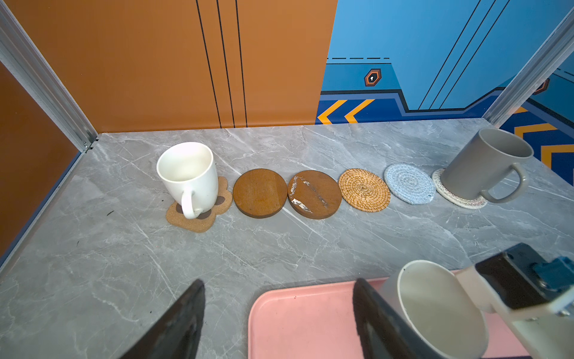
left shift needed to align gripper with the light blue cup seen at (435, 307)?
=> No.
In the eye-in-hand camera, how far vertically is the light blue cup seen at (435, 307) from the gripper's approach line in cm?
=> 15.4 cm down.
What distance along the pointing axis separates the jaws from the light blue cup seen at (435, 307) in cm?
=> 8.7 cm.
